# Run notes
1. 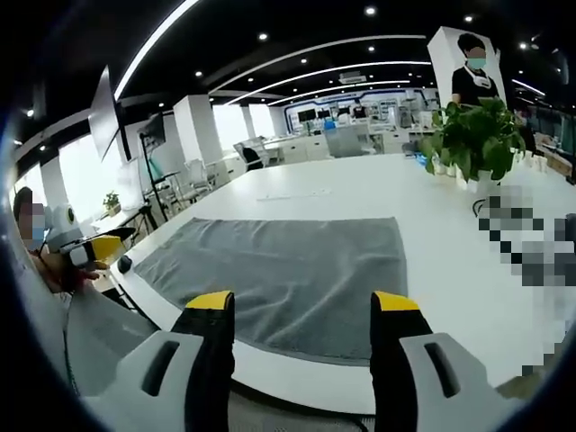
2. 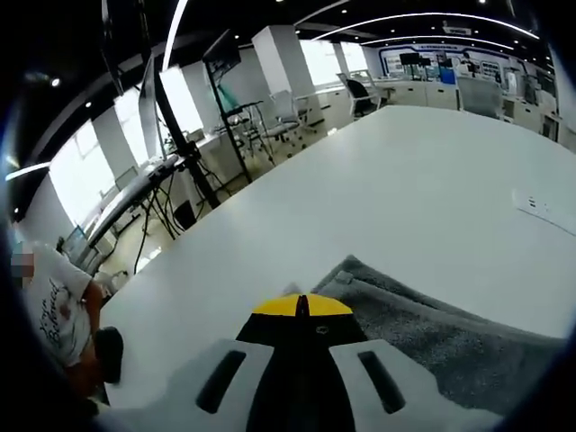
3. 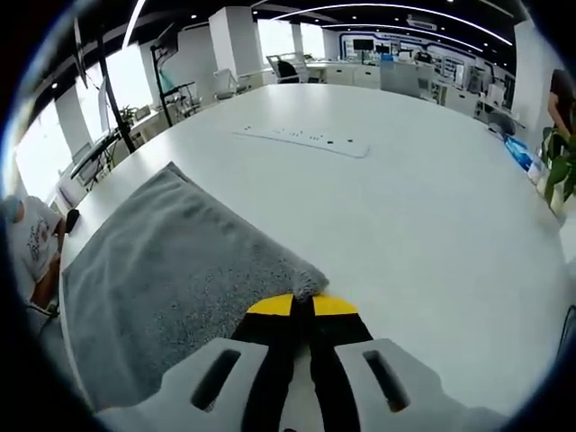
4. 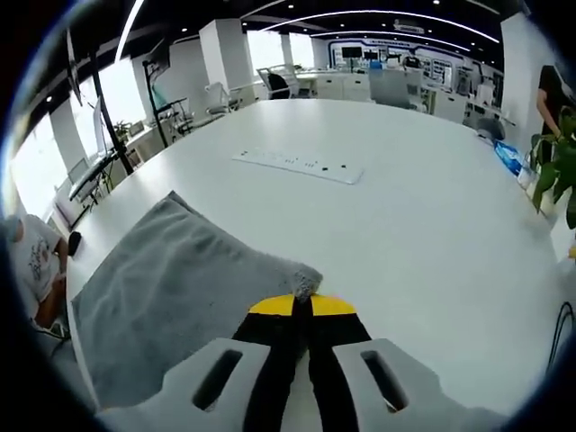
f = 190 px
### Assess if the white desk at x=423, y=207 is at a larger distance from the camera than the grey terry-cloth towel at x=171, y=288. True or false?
True.

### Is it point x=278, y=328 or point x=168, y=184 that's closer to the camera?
Point x=278, y=328.

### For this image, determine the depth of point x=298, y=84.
2.224 metres.

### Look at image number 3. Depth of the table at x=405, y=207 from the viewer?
0.178 metres.

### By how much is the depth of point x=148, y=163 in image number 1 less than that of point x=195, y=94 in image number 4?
1.923 metres.

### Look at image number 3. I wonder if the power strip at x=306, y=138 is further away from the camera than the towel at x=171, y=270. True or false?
True.

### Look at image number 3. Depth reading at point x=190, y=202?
0.207 metres.

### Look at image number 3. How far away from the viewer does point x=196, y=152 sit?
0.339 metres.

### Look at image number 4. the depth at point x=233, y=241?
0.223 metres.

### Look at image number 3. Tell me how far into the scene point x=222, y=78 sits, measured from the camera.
2.534 metres.

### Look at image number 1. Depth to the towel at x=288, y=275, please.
0.329 metres.

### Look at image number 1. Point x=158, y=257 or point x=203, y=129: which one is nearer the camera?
Point x=158, y=257.

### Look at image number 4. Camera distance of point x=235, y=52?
3.028 metres.

